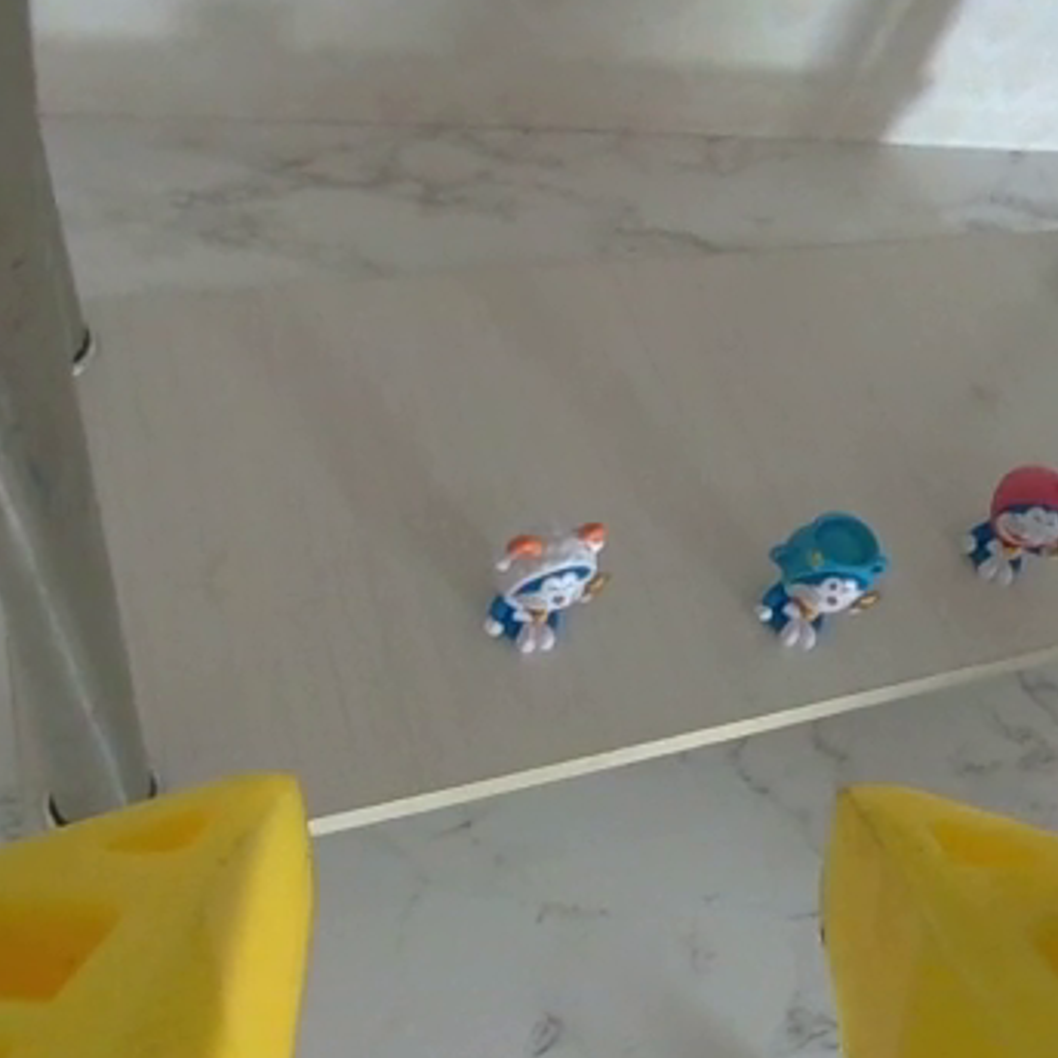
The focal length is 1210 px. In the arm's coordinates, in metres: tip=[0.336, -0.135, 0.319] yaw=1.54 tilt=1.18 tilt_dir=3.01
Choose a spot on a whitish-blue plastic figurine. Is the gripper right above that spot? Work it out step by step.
Whitish-blue plastic figurine: at (828, 558)
Where the gripper would land: below the picture
Error right in the picture ≈ 0.127 m
Error up in the picture ≈ 0.171 m
Picture right, in the arm's axes = (cos(yaw), sin(yaw)) = (cos(1.54), sin(1.54)) = (0.031, 1.000)
Picture up, in the arm's axes = (-sin(yaw), cos(yaw)) = (-1.000, 0.031)
Move = error right × picture right + error up × picture up = 0.127 × (0.031, 1.000) + 0.171 × (-1.000, 0.031) = (-0.167, 0.132) m
Target = tip + move = (0.336, -0.135) + (-0.167, 0.132) = (0.169, -0.003) m
Distance to move = √((-0.167)² + 0.132²) = 0.213 m
Lined up (within 0.02 m)? 0.213 ≥ 0.02, so no
